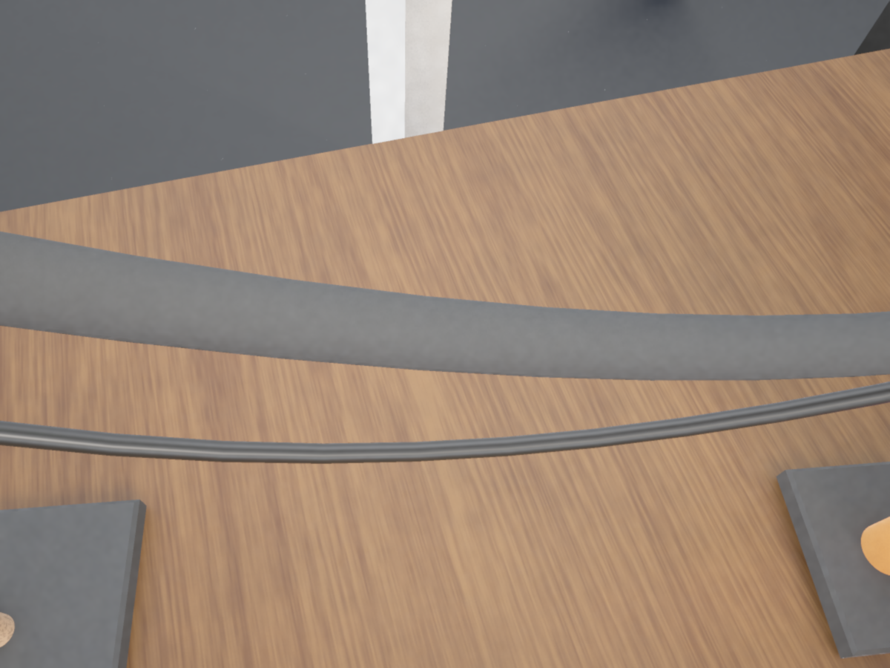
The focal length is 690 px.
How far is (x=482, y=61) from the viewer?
175.9 centimetres

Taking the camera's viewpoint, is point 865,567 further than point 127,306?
Yes

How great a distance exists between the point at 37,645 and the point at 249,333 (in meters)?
0.297

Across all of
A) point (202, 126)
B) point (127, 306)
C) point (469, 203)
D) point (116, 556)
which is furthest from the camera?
point (202, 126)

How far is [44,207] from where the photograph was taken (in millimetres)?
462

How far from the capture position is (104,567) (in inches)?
13.10

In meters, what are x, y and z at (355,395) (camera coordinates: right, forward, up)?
(-0.053, 0.403, -0.036)

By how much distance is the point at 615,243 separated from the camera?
18.63 inches

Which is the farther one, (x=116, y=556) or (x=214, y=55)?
(x=214, y=55)

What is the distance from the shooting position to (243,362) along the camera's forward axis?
41.0cm

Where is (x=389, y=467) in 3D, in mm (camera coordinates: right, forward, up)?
(-31, 382, -74)

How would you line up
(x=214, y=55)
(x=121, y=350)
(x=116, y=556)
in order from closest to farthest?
(x=116, y=556), (x=121, y=350), (x=214, y=55)

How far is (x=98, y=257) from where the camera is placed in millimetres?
99

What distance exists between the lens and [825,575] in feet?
1.151

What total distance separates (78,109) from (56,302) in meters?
1.774

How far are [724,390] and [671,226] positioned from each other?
0.422 ft

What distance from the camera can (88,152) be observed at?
5.008 feet

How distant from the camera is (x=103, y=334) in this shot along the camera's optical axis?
0.330ft

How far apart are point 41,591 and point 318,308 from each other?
0.995 feet

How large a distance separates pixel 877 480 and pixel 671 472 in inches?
4.35

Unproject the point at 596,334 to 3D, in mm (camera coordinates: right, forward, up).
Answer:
(28, 125, 0)

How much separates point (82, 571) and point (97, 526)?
0.86 inches
